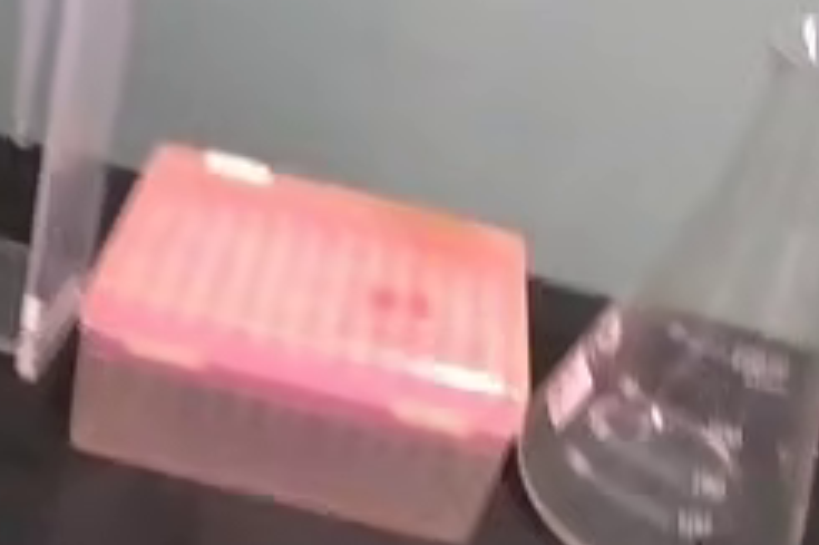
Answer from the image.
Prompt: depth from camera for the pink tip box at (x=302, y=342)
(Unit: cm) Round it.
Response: 33 centimetres

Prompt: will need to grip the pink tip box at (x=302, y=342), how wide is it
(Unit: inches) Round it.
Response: 4 inches

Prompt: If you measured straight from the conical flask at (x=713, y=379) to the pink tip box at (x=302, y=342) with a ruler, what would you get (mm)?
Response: 104 millimetres

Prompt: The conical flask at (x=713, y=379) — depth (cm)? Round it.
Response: 33 centimetres

